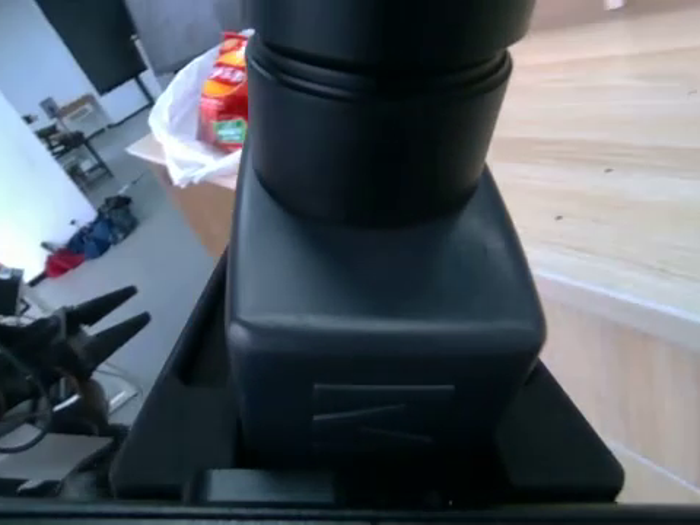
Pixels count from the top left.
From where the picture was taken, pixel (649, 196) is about 0.292 m away.
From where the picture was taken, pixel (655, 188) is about 0.294 m away.
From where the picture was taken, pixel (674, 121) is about 0.335 m away.
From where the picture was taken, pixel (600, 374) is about 0.283 m away.
